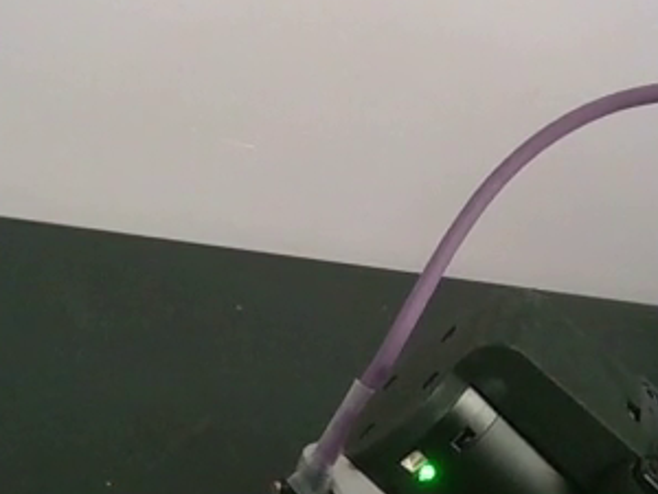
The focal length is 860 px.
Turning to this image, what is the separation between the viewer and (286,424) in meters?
0.557

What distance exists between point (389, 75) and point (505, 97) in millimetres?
114

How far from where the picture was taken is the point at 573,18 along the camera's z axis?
2.374 ft

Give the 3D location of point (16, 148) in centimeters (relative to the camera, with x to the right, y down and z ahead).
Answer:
(-23.1, -7.3, 63.5)

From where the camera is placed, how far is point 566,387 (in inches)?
8.57

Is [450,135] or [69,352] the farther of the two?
[450,135]

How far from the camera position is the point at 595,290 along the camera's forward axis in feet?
3.056

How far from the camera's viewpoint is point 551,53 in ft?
2.419

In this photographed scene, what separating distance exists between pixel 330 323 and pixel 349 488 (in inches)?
14.51

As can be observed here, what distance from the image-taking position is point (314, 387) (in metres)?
0.601

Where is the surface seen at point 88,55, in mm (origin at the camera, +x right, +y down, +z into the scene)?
(-171, -136, 614)

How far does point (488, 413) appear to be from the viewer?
0.223 meters

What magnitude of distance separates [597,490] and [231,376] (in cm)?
38.3

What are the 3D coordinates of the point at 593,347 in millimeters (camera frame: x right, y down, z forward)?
(75, 29, 243)

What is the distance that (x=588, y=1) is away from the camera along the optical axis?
0.718 metres

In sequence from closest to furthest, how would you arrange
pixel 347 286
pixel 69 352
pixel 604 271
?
pixel 69 352 < pixel 347 286 < pixel 604 271

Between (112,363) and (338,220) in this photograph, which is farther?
(338,220)

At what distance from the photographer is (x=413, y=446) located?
0.735 ft

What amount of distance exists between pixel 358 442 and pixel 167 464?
0.909 feet

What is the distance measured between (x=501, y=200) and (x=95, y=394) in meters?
0.444

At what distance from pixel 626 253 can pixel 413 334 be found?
325 millimetres

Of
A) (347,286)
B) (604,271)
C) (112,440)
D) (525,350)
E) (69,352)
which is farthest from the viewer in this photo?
(604,271)

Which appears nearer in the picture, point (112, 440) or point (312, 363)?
point (112, 440)
